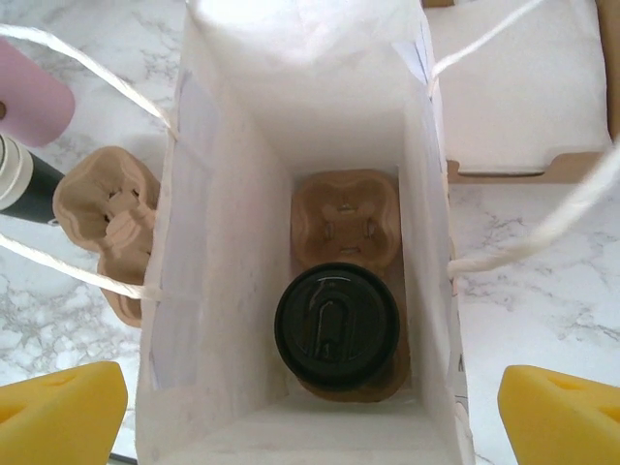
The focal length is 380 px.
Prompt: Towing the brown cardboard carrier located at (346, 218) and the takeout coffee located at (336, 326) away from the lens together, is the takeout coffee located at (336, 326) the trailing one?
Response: yes

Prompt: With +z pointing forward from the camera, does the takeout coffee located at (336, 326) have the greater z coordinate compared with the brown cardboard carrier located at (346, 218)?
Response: no

